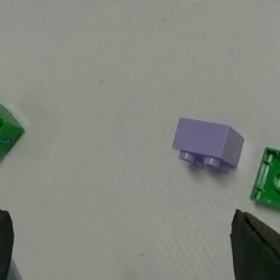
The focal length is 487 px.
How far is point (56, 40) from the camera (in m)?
0.383
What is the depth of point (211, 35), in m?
0.321
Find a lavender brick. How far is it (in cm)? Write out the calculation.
Position in the image: (210, 141)
Edges: (175, 136), (240, 151)
Size in the image = √((240 − 175)² + (151 − 136)²) = 67 px
True size ≈ 4.0 cm
Distance from the camera = focal length × true size ÷ size in the image = 487 × 4.0 ÷ 67 = 29.1 cm
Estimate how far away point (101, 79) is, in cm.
35.6
